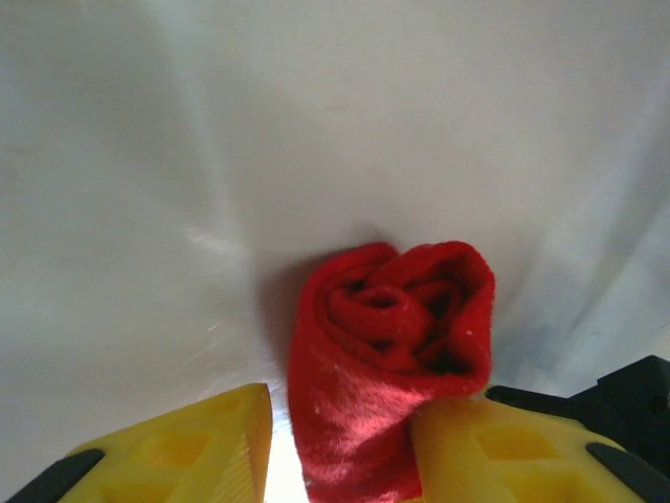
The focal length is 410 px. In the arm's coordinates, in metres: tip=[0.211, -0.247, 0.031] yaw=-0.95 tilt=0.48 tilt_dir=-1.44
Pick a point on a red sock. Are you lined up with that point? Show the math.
Red sock: pixel (392, 337)
Spot straight below the gripper: (342, 404)
Gap right in the picture ≈ 0.007 m
Gap up in the picture ≈ 0.028 m
Picture right, in the arm's axes = (cos(yaw), sin(yaw)) = (cos(-0.95), sin(-0.95)) = (0.582, -0.813)
Picture up, in the arm's axes = (-sin(yaw), cos(yaw)) = (0.813, 0.582)
Move = gap right × picture right + gap up × picture up = 0.007 × (0.582, -0.813) + 0.028 × (0.813, 0.582) = (0.027, 0.011) m
New position = tip + move = (0.211, -0.247) + (0.027, 0.011) = (0.238, -0.236) m
Length of the move = √(0.027² + 0.011²) = 0.029 m
Lined up (within 0.02 m)? 0.029 ≥ 0.02, so no
